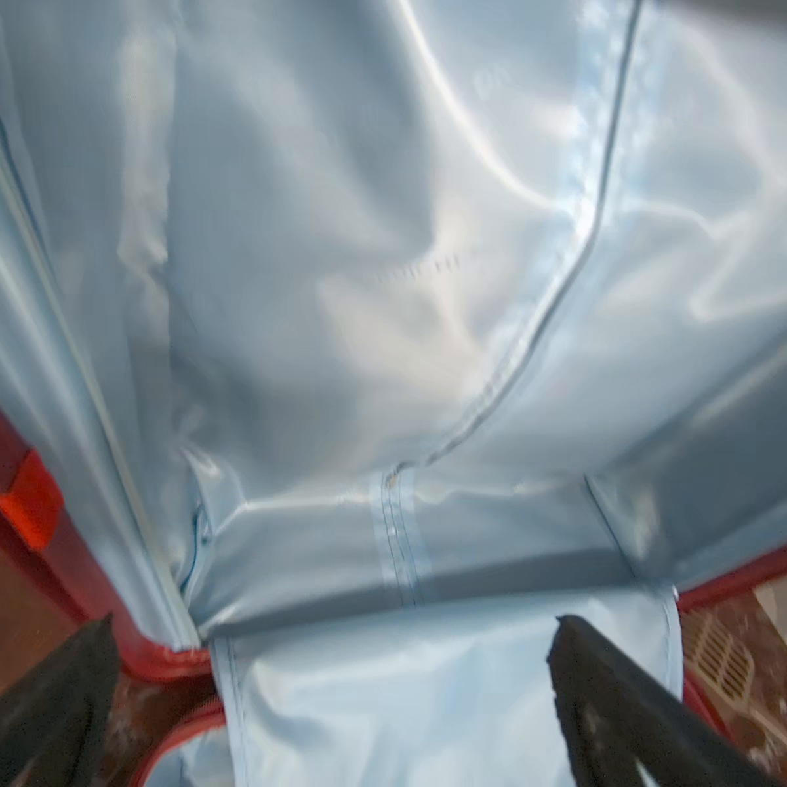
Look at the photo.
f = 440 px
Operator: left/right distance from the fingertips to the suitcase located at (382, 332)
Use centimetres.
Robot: right by 2.1
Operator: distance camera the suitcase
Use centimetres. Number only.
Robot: 19.4
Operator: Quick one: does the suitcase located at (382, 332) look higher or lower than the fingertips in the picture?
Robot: higher
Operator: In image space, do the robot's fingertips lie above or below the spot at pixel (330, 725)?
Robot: above
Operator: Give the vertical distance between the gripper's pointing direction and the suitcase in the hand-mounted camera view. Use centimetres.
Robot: up by 2.2
